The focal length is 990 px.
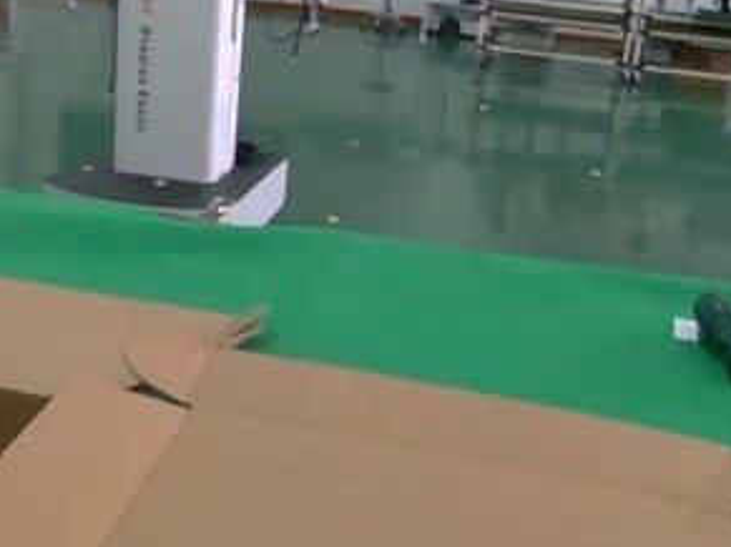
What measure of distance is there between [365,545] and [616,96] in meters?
5.455

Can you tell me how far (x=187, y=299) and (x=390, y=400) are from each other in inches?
10.50

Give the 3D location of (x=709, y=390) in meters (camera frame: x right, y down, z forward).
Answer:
(0.215, 0.072, 0.625)

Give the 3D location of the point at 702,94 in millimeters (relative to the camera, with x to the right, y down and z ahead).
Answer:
(1985, -1066, 5784)

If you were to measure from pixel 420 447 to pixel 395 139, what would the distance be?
156.14 inches

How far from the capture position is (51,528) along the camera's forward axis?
1.115 ft

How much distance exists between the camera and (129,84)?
252.4 centimetres

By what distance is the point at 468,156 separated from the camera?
417.6 centimetres

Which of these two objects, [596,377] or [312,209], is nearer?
[596,377]

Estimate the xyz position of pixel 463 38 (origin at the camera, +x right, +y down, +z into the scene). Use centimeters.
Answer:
(67.5, -163.1, 673.8)

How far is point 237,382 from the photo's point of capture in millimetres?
452

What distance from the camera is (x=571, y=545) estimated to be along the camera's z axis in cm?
37.2

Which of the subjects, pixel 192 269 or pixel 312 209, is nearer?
pixel 192 269

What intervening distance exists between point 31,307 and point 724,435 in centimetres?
43.2

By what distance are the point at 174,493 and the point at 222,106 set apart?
2.286 metres

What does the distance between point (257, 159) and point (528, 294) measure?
85.76 inches

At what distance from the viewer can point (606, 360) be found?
0.649 m

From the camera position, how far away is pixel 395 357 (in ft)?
2.055

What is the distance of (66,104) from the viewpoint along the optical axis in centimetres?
441.9

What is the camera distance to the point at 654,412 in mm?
591

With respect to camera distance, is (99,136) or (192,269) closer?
(192,269)

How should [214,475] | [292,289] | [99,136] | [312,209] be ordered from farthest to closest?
[99,136] > [312,209] > [292,289] > [214,475]

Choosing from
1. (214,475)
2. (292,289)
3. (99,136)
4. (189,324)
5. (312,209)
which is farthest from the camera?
(99,136)
